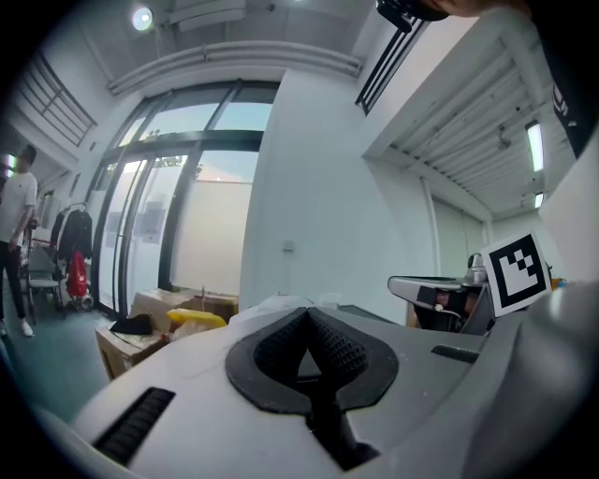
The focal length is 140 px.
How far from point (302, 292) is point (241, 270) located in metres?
0.530

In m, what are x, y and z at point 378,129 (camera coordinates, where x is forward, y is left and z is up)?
(1.206, -0.826, 1.168)

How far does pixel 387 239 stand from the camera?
137.2 cm

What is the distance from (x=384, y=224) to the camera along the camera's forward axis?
1.398 metres

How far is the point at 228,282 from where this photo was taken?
1.315 m

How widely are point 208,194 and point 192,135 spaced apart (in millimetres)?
1048

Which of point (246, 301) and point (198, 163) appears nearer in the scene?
point (246, 301)

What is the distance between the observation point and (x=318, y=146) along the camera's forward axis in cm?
142.1

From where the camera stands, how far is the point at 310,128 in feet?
4.775

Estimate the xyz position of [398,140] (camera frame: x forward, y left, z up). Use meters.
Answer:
(1.451, -1.272, 1.282)

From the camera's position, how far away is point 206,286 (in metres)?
1.264

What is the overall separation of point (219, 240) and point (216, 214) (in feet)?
0.989

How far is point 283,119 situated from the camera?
4.653 feet

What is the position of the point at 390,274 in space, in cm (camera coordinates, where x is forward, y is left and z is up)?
(131.0, -91.9, -38.9)

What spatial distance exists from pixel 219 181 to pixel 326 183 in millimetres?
1247

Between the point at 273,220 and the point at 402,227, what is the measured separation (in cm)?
144.1

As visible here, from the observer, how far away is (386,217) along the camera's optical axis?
142.1cm

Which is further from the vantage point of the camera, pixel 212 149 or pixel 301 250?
pixel 212 149

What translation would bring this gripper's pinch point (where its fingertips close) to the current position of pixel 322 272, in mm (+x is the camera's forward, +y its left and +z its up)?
(1076, -165, -251)

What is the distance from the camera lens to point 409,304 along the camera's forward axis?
50.53 inches

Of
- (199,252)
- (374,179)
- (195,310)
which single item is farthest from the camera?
(374,179)

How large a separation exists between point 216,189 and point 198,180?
1.016 ft

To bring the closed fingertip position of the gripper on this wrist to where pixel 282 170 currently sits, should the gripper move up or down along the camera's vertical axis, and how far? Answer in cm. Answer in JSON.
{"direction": "up", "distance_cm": 69.4}

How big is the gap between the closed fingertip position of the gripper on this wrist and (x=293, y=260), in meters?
1.062

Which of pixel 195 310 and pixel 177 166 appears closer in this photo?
pixel 195 310

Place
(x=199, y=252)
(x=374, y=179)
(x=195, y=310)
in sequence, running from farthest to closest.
(x=374, y=179) → (x=199, y=252) → (x=195, y=310)

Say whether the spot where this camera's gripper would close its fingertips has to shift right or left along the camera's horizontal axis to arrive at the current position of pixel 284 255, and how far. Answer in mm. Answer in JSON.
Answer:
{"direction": "left", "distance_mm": 157}
